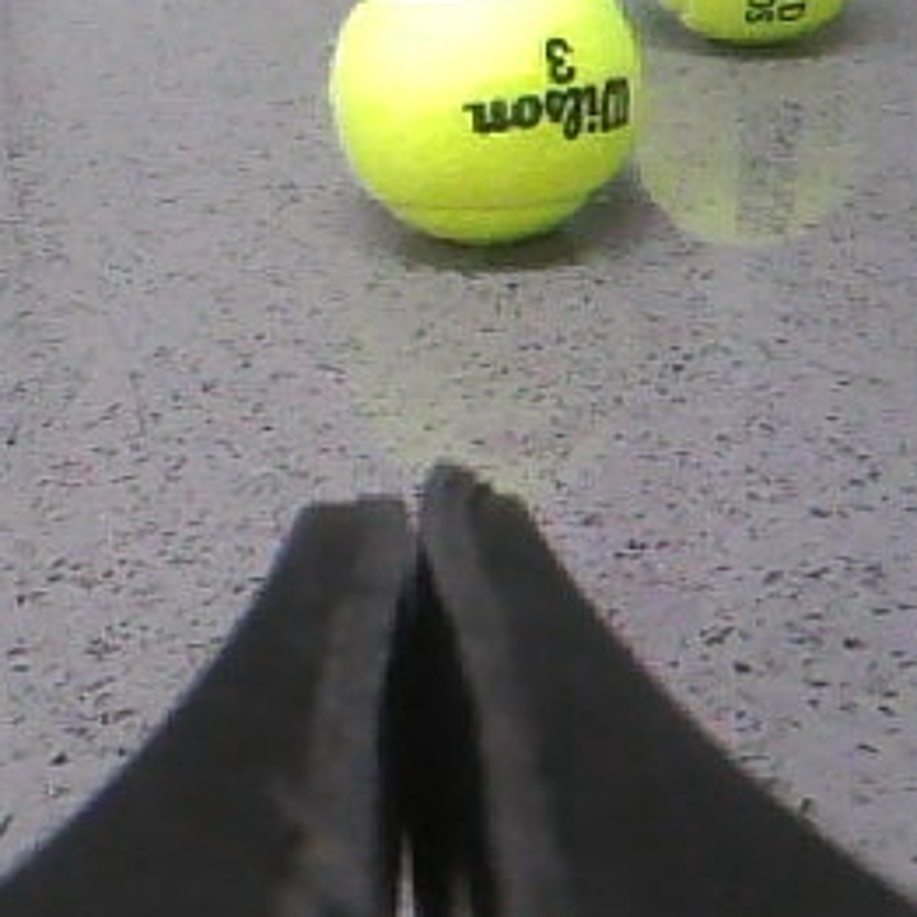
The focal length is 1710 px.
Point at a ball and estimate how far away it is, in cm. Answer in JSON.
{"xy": [488, 61], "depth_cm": 34.7}
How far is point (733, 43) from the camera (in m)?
0.51
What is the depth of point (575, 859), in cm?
7.2
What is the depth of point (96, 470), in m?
0.30
